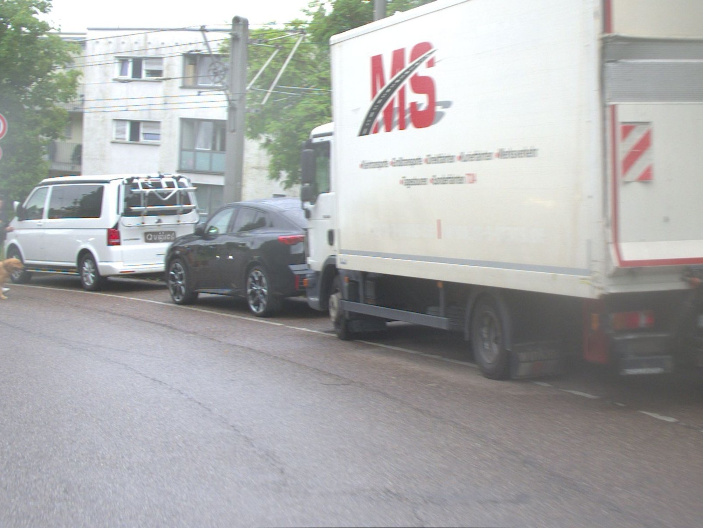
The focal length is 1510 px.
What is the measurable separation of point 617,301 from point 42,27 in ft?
70.3

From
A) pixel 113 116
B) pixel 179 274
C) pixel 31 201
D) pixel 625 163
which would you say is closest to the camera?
pixel 625 163

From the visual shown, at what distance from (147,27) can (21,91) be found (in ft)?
117

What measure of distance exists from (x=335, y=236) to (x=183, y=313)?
4.45m

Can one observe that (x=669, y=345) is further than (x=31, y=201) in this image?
No

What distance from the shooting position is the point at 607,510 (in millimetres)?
7807

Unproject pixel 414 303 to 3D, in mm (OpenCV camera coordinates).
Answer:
(673, 423, 16208)

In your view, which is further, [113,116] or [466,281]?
[113,116]

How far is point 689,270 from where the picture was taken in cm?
1088

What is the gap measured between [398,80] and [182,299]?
944cm

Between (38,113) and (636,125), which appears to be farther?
(38,113)

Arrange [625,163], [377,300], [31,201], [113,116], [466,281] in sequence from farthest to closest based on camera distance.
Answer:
[113,116] > [31,201] > [377,300] > [466,281] > [625,163]

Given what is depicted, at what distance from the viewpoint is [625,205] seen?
1078 centimetres

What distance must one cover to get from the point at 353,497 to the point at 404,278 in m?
8.26

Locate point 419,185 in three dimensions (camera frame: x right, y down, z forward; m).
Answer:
(0.65, -0.74, 14.29)

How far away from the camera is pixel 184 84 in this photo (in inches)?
2543

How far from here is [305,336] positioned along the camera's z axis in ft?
58.0

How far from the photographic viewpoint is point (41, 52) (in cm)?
3045

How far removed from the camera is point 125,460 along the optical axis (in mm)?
9538

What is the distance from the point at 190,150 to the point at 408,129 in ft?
166

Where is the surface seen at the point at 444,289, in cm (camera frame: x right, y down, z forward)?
(100, 27, 1619)

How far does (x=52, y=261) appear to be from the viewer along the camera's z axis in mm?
27411

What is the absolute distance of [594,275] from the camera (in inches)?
438
